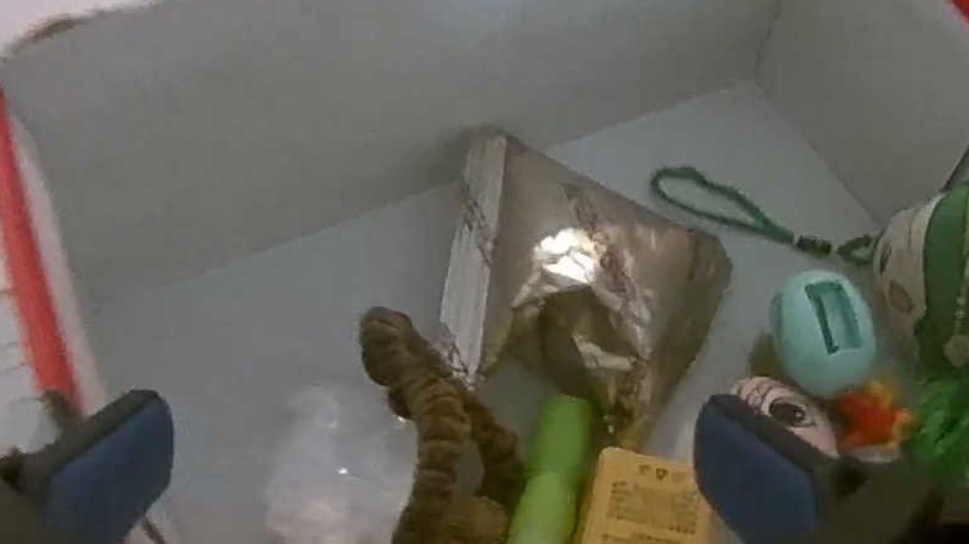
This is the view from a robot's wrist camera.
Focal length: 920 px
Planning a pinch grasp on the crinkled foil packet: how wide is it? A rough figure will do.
Around 8 cm.
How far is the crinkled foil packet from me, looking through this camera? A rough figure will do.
Around 25 cm.
